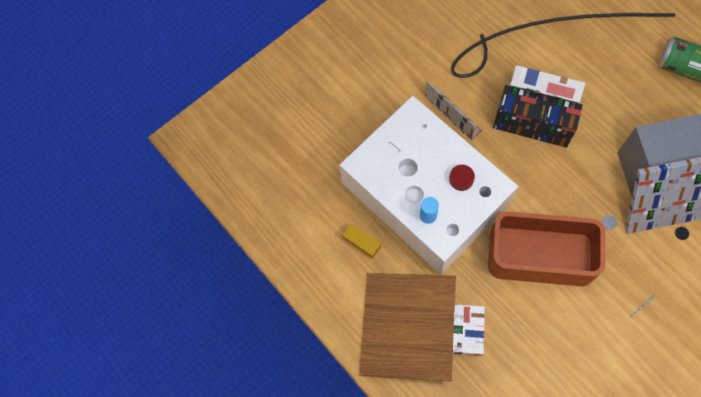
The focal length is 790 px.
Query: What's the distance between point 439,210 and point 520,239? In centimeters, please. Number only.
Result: 14.6
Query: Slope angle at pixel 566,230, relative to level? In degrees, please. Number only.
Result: 88
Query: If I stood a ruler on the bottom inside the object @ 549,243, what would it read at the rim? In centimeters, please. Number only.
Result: 5.9
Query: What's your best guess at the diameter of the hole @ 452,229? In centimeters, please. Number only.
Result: 1.9
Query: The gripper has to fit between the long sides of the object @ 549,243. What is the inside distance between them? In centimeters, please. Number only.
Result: 7.1
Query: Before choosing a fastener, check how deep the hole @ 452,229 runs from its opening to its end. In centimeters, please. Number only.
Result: 2.0
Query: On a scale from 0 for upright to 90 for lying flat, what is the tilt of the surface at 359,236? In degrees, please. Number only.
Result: 90
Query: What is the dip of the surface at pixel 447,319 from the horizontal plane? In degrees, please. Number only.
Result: 11
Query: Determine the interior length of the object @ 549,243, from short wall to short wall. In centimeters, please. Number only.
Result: 14.3
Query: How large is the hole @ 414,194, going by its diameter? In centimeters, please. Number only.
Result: 2.8
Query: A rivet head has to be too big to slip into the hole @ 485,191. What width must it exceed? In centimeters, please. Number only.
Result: 1.7
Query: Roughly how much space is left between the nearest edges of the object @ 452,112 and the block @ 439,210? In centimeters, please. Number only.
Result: 3.6
